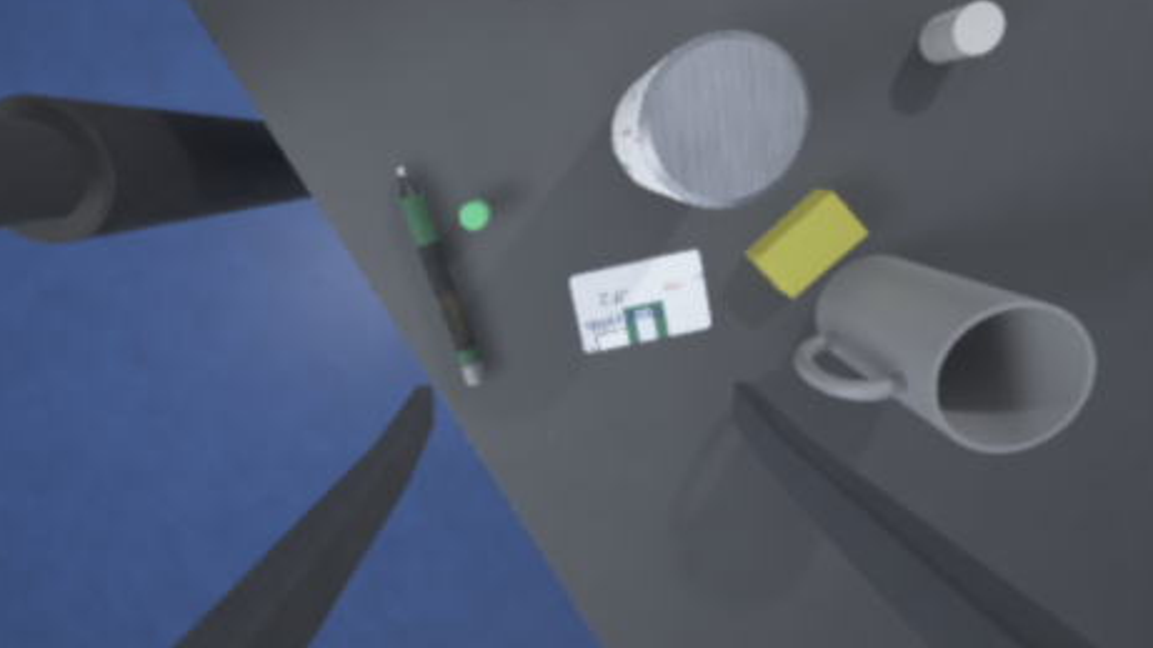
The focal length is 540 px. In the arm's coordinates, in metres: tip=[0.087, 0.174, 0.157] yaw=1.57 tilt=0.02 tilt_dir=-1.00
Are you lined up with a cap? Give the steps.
Cap: at (473, 213)
Spot straight below the gripper: (564, 251)
Offset right in the picture ≈ -0.055 m
Offset up in the picture ≈ 0.027 m
Picture right, in the arm's axes = (cos(yaw), sin(yaw)) = (cos(1.57), sin(1.57)) = (0.001, 1.000)
Picture up, in the arm's axes = (-sin(yaw), cos(yaw)) = (-1.000, 0.001)
Move = offset right × picture right + offset up × picture up = -0.055 × (0.001, 1.000) + 0.027 × (-1.000, 0.001) = (-0.027, -0.055) m
New position = tip + move = (0.087, 0.174) + (-0.027, -0.055) = (0.060, 0.119) m
Length of the move = √((-0.027)² + (-0.055)²) = 0.061 m
Lined up (within 0.02 m)? 0.061 ≥ 0.02, so no
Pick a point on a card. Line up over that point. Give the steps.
Card: at (641, 301)
Spot straight below the gripper: (564, 251)
Offset right in the picture ≈ 0.051 m
Offset up in the picture ≈ -0.034 m
Picture right, in the arm's axes = (cos(yaw), sin(yaw)) = (cos(1.57), sin(1.57)) = (0.001, 1.000)
Picture up, in the arm's axes = (-sin(yaw), cos(yaw)) = (-1.000, 0.001)
Move = offset right × picture right + offset up × picture up = 0.051 × (0.001, 1.000) + (-0.034) × (-1.000, 0.001) = (0.034, 0.051) m
New position = tip + move = (0.087, 0.174) + (0.034, 0.051) = (0.121, 0.225) m
Length of the move = √(0.034² + 0.051²) = 0.061 m
Lined up before moving (within 0.02 m)? 0.061 ≥ 0.02, so no
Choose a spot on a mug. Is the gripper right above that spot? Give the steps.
Mug: at (981, 376)
Spot straight below the gripper: (564, 251)
Offset right in the picture ≈ 0.234 m
Offset up in the picture ≈ -0.062 m
Picture right, in the arm's axes = (cos(yaw), sin(yaw)) = (cos(1.57), sin(1.57)) = (0.001, 1.000)
Picture up, in the arm's axes = (-sin(yaw), cos(yaw)) = (-1.000, 0.001)
Move = offset right × picture right + offset up × picture up = 0.234 × (0.001, 1.000) + (-0.062) × (-1.000, 0.001) = (0.062, 0.234) m
New position = tip + move = (0.087, 0.174) + (0.062, 0.234) = (0.149, 0.408) m
Length of the move = √(0.062² + 0.234²) = 0.242 m
Lined up (within 0.02 m)? 0.242 ≥ 0.02, so no
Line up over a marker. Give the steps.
Marker: at (441, 281)
Spot straight below the gripper: (564, 251)
Offset right in the picture ≈ -0.079 m
Offset up in the picture ≈ -0.016 m
Picture right, in the arm's axes = (cos(yaw), sin(yaw)) = (cos(1.57), sin(1.57)) = (0.001, 1.000)
Picture up, in the arm's axes = (-sin(yaw), cos(yaw)) = (-1.000, 0.001)
Move = offset right × picture right + offset up × picture up = -0.079 × (0.001, 1.000) + (-0.016) × (-1.000, 0.001) = (0.016, -0.079) m
New position = tip + move = (0.087, 0.174) + (0.016, -0.079) = (0.103, 0.095) m
Length of the move = √(0.016² + (-0.079)²) = 0.081 m
Lined up before moving (within 0.02 m)? 0.081 ≥ 0.02, so no
